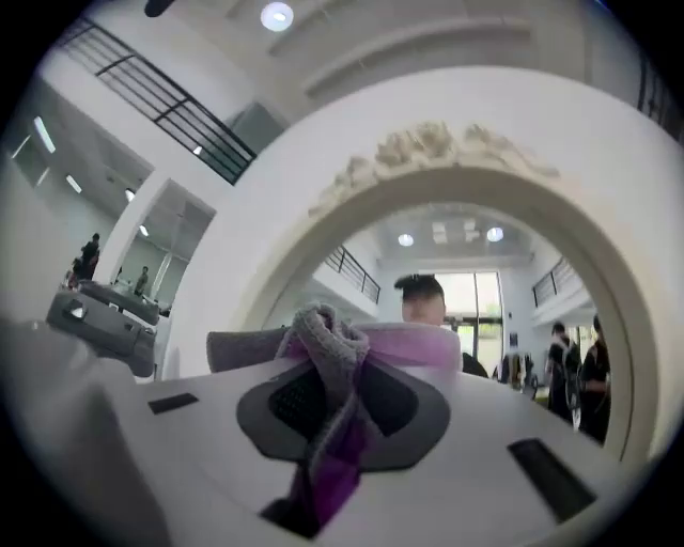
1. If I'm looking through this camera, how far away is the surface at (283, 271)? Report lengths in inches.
around 8.8 in
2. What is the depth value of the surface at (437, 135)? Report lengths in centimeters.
around 13.8 cm
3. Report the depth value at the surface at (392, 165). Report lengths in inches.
around 7.0 in
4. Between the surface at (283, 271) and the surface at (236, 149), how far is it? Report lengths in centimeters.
around 329.5 cm
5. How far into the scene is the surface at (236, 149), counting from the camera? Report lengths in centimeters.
around 206.8 cm
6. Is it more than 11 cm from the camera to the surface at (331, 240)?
yep
